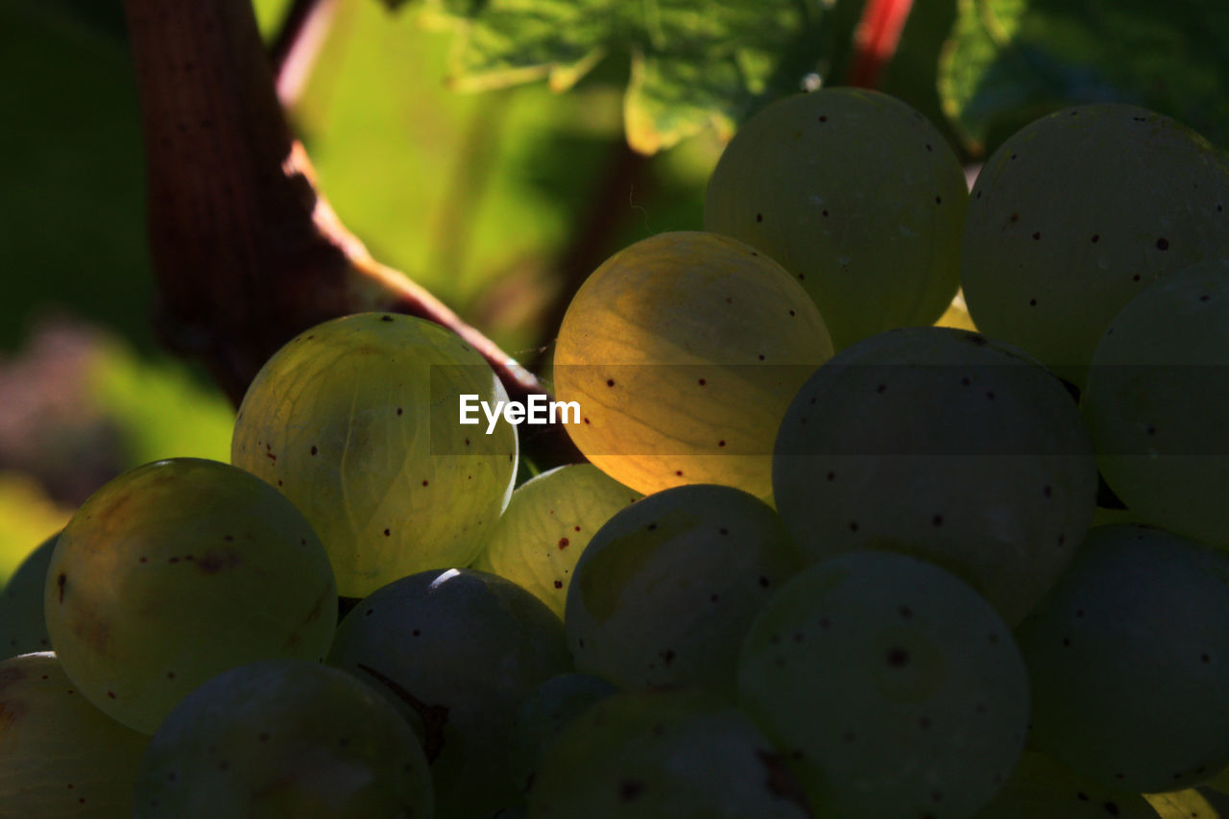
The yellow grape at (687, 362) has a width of 1.5 centimetres.
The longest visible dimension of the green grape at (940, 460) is 1.6 centimetres.
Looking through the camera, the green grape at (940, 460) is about 7.2 centimetres away.
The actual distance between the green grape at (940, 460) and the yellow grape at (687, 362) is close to 1.8 centimetres.
